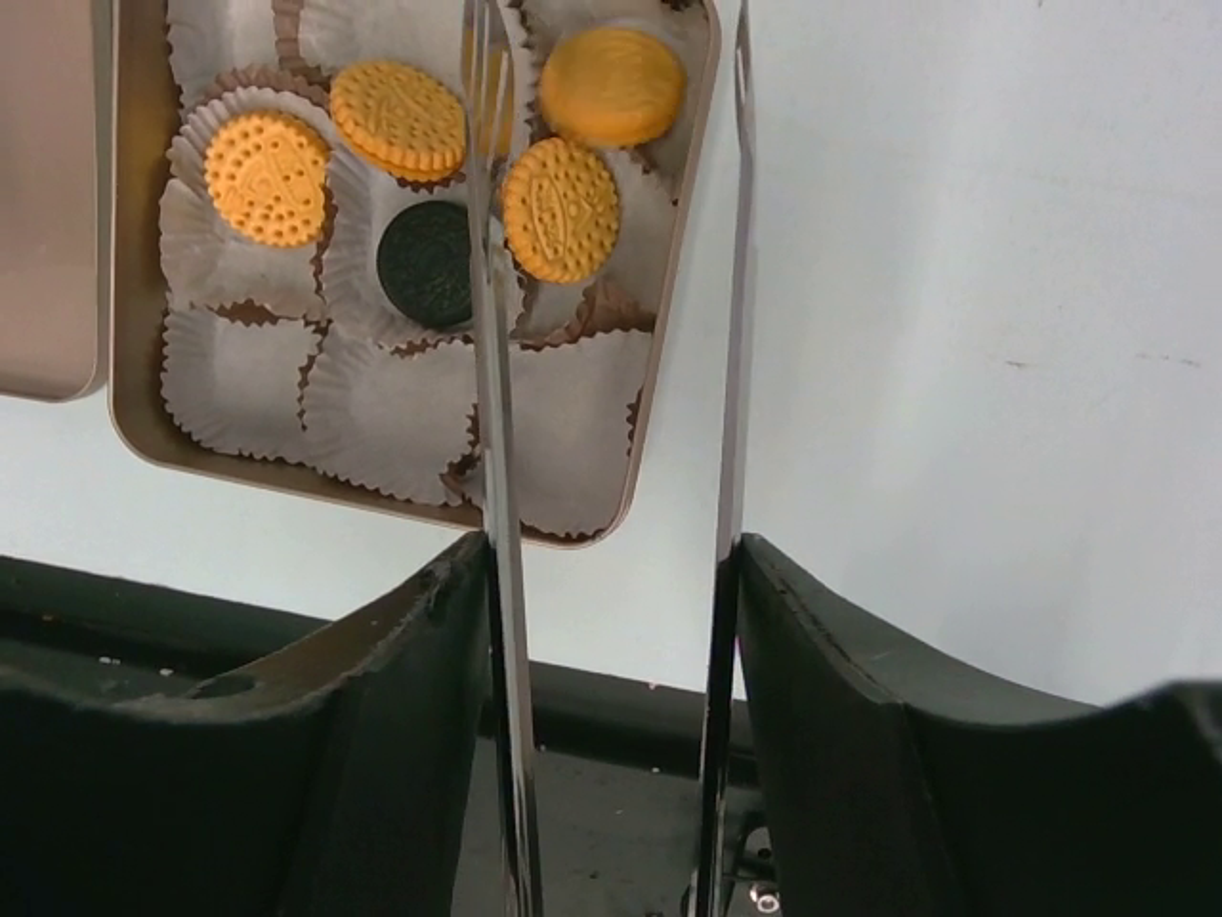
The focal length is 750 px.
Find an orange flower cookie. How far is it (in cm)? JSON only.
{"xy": [558, 195], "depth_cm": 25.2}
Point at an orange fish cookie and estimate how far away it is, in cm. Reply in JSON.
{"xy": [401, 119], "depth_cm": 25.0}
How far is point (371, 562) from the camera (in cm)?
32.6
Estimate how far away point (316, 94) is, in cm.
26.2
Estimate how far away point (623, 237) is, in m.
0.267
